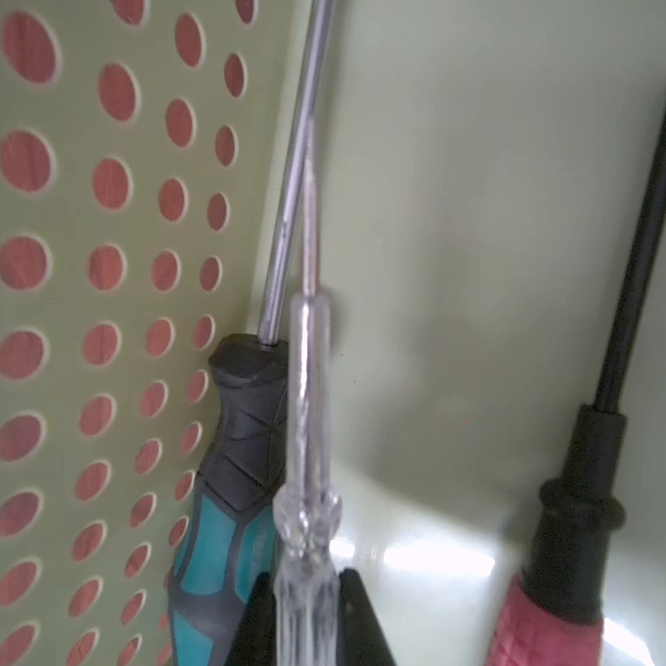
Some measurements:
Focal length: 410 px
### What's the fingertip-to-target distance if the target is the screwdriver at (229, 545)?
2.8 centimetres

